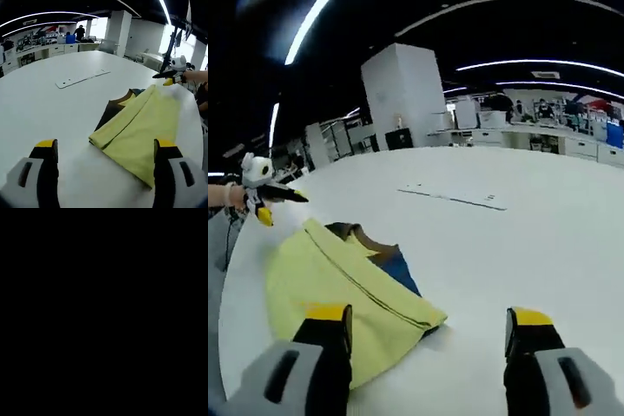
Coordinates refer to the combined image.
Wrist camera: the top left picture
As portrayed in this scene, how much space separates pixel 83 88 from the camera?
32.7 cm

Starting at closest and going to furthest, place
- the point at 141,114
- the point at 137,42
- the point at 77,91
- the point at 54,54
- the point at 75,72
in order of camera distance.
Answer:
the point at 141,114 → the point at 77,91 → the point at 75,72 → the point at 54,54 → the point at 137,42

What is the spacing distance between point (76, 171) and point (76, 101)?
19.5 cm

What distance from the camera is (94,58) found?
2.245ft

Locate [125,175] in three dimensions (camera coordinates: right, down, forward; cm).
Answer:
(4.0, 13.5, 12.9)

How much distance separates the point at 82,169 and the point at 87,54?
0.88m

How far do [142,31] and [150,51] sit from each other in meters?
1.19

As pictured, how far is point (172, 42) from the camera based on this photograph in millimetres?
557

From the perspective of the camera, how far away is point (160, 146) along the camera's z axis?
0.08 meters

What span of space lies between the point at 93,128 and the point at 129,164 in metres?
0.11

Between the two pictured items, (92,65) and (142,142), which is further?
(92,65)

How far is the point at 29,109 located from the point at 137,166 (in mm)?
323

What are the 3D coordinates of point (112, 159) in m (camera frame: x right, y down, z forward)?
(0.016, 0.107, 0.154)

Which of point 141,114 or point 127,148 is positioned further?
point 141,114

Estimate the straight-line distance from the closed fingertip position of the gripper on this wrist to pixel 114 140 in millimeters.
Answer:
71

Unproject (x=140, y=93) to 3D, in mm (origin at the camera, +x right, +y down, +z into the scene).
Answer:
(139, -40, 332)

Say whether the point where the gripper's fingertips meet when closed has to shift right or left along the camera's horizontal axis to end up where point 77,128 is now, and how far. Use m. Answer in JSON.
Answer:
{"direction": "left", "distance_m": 0.060}

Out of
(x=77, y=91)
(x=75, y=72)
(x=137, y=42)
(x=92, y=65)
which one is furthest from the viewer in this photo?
(x=137, y=42)

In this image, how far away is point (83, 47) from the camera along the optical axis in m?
2.34

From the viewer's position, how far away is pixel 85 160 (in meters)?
0.15

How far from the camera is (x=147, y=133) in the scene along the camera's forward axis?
0.20m

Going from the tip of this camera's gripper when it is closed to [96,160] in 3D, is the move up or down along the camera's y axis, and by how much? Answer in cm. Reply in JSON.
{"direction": "down", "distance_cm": 6.2}

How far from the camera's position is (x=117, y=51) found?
3.75 metres

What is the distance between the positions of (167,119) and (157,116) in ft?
0.12

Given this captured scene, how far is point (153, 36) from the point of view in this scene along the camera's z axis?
10.421ft

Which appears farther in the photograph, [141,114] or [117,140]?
[141,114]

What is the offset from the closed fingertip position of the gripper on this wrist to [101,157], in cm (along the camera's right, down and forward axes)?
(-0.3, 5.8, 3.0)
